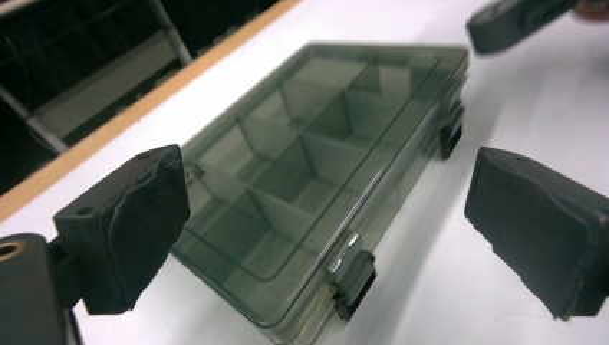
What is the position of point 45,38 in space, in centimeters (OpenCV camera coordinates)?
(-118.6, -61.5, 141.5)

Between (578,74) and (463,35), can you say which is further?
(463,35)

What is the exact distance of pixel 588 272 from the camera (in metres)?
0.059

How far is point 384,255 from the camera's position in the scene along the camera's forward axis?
6.65 inches

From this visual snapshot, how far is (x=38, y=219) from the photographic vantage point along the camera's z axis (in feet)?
0.892

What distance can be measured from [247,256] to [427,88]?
14.4cm

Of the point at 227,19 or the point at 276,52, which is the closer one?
the point at 276,52

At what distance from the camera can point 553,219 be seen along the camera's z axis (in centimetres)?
6.5

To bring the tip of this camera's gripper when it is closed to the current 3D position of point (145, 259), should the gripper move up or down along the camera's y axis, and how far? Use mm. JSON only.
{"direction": "down", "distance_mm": 19}

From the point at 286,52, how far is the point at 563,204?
365 mm

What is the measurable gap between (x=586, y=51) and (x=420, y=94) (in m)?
0.179

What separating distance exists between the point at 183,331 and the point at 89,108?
1640 mm

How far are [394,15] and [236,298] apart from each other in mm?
383

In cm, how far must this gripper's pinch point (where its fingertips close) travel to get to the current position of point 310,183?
10.4

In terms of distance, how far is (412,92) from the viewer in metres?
0.179

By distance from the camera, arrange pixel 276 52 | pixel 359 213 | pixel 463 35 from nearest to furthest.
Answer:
pixel 359 213
pixel 463 35
pixel 276 52

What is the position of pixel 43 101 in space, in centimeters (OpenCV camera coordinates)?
(-113.2, -31.0, 134.2)

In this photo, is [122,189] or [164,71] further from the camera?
[164,71]

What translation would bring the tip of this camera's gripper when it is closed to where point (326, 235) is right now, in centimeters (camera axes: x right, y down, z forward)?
(-0.1, 2.4, 1.8)

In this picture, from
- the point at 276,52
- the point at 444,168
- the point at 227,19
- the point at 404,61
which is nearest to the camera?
the point at 444,168

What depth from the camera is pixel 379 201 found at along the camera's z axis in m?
0.147

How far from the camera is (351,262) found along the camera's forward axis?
0.429 feet

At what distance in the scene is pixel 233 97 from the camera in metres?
0.339

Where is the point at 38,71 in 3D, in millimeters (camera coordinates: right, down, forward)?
(-1202, -458, 1395)

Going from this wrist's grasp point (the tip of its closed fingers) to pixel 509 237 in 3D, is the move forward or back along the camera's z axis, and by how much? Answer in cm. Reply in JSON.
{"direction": "back", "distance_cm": 3.2}

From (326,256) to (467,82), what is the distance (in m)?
0.210

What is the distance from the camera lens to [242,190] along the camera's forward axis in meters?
0.173
